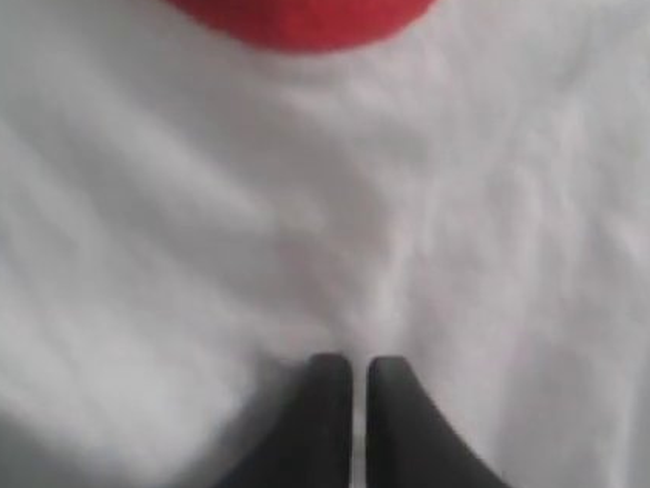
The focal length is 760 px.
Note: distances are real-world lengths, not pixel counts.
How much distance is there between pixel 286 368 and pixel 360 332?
0.049ft

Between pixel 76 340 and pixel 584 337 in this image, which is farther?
pixel 584 337

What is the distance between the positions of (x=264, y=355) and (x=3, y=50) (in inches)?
2.24

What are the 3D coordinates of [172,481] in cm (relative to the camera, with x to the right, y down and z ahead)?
(-2.3, 3.6, 11.6)

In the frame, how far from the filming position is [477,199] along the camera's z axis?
0.470 feet

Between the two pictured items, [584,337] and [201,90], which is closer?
[201,90]

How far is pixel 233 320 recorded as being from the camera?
0.391ft

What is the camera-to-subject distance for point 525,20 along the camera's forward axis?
0.144 meters

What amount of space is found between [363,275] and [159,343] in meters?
0.036

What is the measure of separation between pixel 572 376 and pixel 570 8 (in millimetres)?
76

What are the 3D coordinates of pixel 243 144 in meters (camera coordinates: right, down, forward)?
(-0.012, -0.015, 0.117)

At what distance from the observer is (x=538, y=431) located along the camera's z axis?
156 mm

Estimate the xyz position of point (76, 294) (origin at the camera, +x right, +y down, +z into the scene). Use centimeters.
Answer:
(-3.4, 0.7, 10.7)

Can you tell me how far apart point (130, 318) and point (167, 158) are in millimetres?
24

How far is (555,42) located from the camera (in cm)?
14.9

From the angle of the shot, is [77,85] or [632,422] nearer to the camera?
[77,85]

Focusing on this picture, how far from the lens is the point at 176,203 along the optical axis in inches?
4.44

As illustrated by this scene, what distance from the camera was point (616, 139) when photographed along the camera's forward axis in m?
0.161

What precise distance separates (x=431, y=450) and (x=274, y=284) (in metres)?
0.040

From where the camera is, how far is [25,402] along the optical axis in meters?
0.105

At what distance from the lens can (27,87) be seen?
102 millimetres
